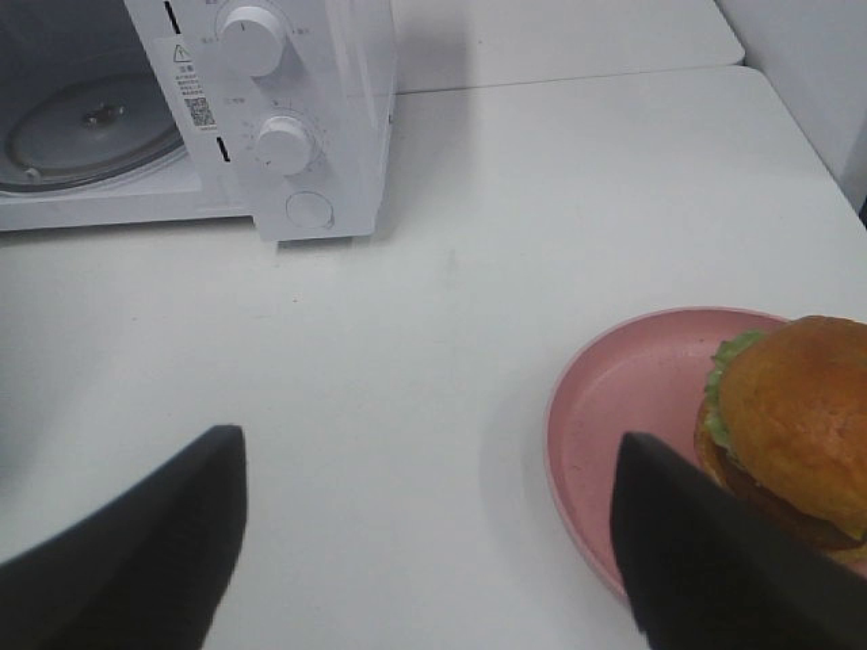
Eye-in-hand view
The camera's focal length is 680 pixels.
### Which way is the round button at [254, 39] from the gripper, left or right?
left

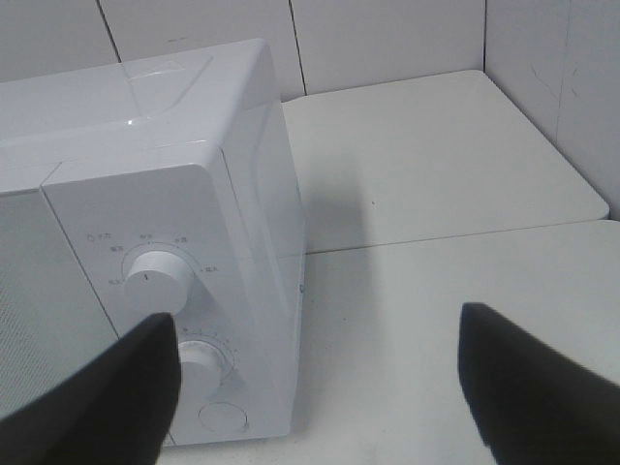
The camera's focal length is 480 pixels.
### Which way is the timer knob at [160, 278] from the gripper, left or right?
left

